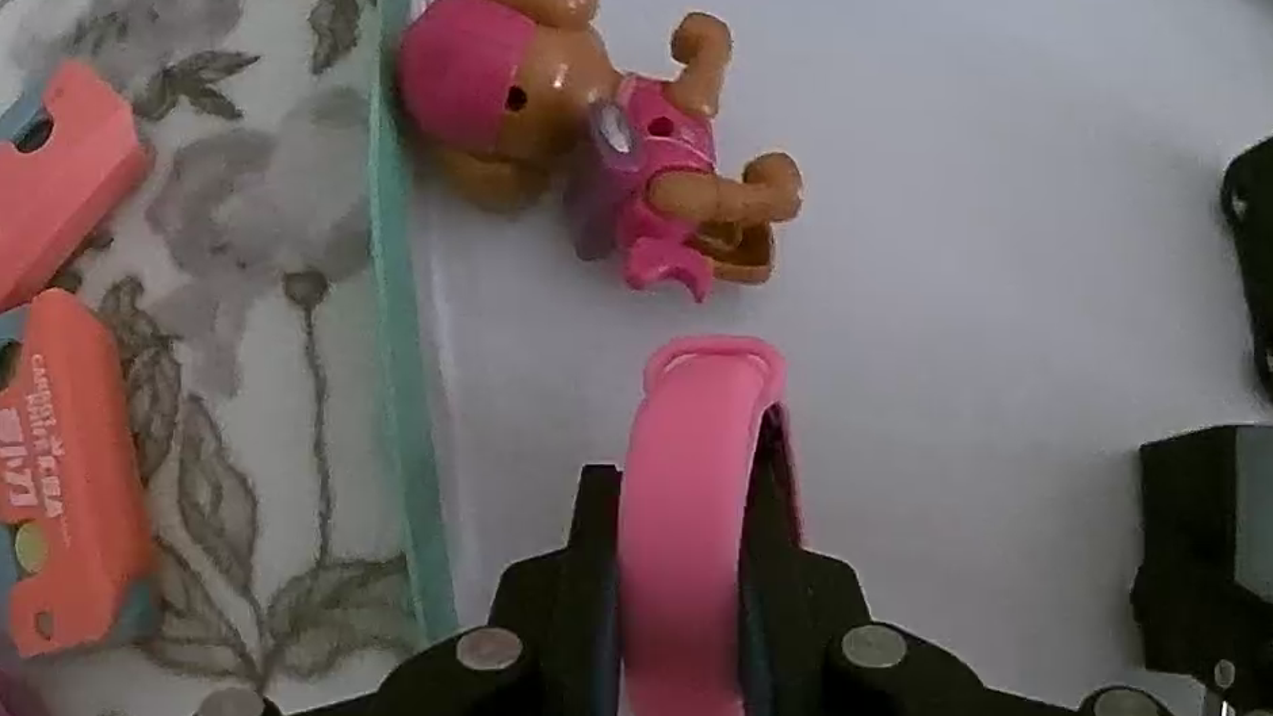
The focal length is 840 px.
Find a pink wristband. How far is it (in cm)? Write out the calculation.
Location: (710, 389)
Edges: (618, 547), (738, 558)
Apparent span = sqrt((738 - 618)**2 + (558 - 547)**2) = 121 px
Actual span ~ 1.5 cm
Distance = focal length * actual span / apparent span = 840 * 1.5 / 121 = 10.4 cm
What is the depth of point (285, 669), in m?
0.133
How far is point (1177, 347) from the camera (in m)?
0.172
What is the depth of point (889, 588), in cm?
14.7
